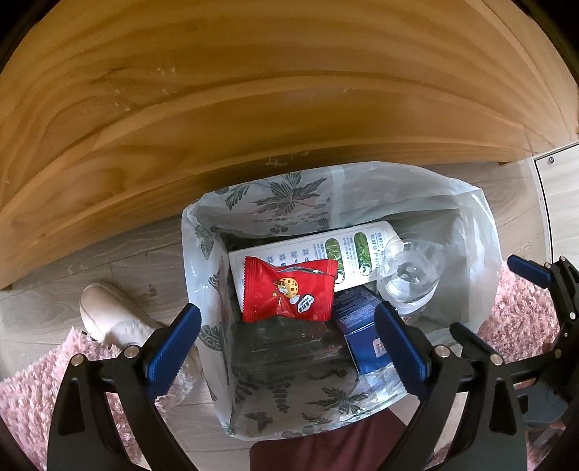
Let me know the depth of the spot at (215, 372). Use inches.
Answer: It's 5.3 inches away.
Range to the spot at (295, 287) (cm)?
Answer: The depth is 21.6 centimeters.
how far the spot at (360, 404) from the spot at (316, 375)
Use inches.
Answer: My estimate is 2.8 inches.
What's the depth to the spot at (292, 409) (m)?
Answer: Estimated at 0.169 meters.
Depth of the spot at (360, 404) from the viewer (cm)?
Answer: The depth is 15.7 centimeters.
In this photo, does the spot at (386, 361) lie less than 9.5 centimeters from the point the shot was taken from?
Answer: No
